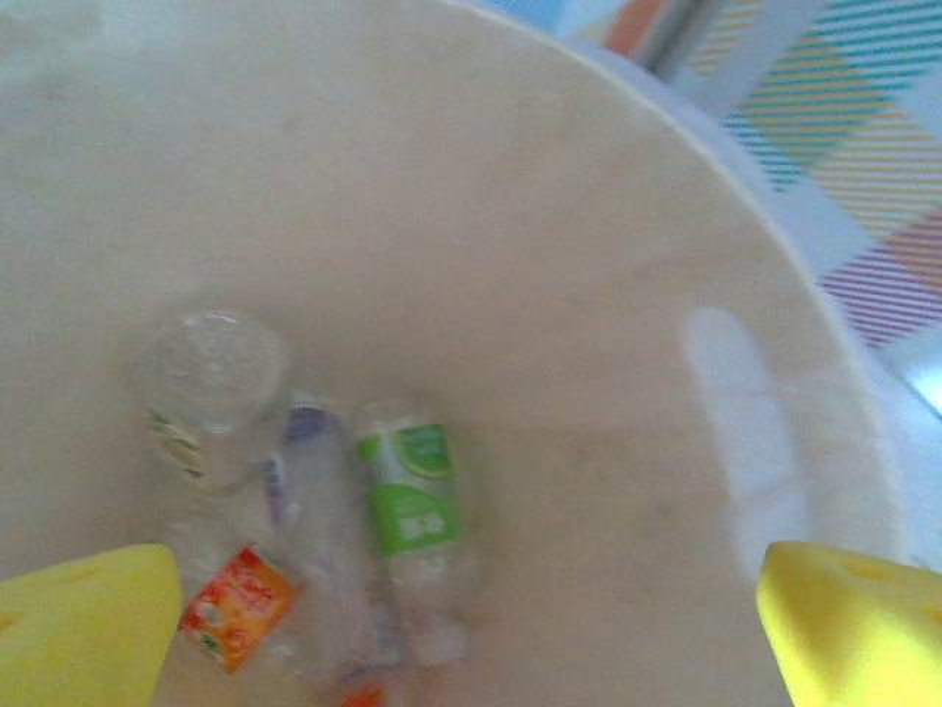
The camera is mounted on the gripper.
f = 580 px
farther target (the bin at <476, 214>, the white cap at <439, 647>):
white cap
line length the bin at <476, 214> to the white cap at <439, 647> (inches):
10.0
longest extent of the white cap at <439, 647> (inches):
1.3
